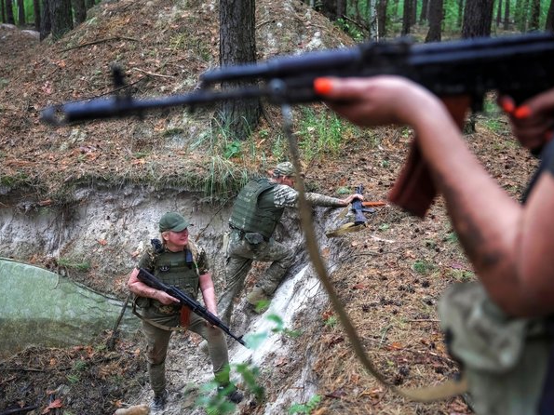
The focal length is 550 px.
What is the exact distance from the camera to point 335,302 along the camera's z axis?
209cm

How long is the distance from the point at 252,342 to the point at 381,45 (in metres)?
2.47

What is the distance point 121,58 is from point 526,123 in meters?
11.4

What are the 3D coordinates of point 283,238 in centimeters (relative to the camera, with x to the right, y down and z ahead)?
(10, 50, 879)

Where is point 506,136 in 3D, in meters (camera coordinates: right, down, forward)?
(4.18, -1.29, 9.94)

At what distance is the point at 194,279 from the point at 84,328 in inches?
108

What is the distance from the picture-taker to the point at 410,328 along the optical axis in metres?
4.56

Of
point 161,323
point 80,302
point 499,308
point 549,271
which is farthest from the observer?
point 80,302

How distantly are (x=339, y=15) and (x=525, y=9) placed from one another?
19.8m

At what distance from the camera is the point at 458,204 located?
1464 mm

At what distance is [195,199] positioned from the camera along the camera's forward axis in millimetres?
9186

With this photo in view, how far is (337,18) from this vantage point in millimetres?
15270

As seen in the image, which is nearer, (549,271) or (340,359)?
(549,271)

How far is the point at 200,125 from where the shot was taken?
1014 centimetres

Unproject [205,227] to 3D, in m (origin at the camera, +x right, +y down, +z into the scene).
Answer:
(-1.22, 0.34, 9.29)

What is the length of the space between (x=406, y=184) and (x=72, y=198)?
8617mm

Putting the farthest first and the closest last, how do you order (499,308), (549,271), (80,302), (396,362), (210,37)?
1. (210,37)
2. (80,302)
3. (396,362)
4. (499,308)
5. (549,271)

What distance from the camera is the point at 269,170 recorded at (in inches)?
348

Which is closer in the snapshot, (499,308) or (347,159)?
(499,308)

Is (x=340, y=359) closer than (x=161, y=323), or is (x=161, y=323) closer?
(x=340, y=359)

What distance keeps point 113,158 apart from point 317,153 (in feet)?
12.1

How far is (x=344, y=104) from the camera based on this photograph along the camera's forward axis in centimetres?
165

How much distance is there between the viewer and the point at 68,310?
8.46 m
